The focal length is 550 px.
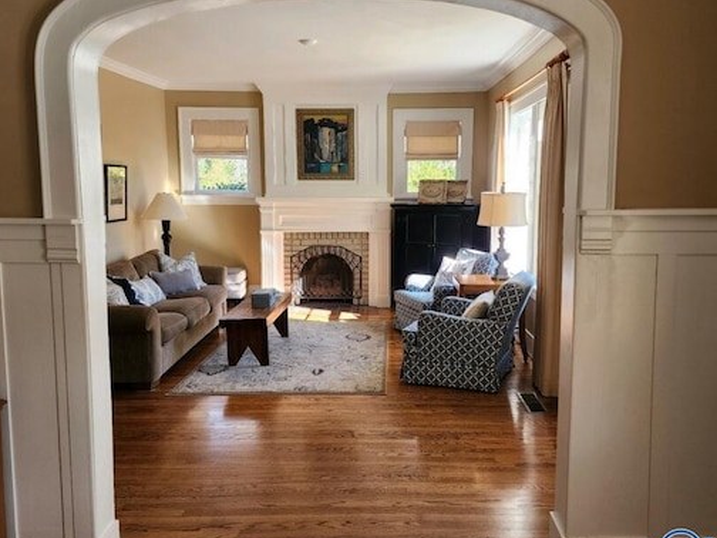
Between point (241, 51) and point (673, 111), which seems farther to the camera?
point (241, 51)

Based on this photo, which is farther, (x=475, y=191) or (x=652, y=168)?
(x=475, y=191)

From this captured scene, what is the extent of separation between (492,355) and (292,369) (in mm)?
1705

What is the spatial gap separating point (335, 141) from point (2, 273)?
5337mm

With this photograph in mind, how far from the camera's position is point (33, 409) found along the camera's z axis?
7.01 ft

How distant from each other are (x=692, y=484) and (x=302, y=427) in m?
2.26

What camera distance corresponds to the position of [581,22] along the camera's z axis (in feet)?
6.06

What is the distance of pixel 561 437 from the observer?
2.19 m

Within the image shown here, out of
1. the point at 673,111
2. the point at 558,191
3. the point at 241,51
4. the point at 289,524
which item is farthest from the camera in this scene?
the point at 241,51

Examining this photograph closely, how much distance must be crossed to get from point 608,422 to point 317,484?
5.13 feet

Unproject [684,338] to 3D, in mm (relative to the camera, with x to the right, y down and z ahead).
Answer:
(1225, 258, 2018)

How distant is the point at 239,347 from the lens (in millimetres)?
4806

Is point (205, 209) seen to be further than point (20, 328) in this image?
Yes

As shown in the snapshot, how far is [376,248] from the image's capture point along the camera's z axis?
714 centimetres

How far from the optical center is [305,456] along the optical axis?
128 inches

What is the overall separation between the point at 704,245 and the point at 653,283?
0.23 m

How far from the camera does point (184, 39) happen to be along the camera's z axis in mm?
4698

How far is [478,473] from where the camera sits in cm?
305

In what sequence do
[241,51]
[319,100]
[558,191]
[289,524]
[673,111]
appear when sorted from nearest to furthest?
[673,111] < [289,524] < [558,191] < [241,51] < [319,100]

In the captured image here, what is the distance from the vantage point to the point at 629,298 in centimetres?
200

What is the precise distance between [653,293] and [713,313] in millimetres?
238

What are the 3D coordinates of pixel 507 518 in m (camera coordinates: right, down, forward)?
(0.72, 1.20, 2.64)

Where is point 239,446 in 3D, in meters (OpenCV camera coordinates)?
(-0.72, 1.08, 3.40)
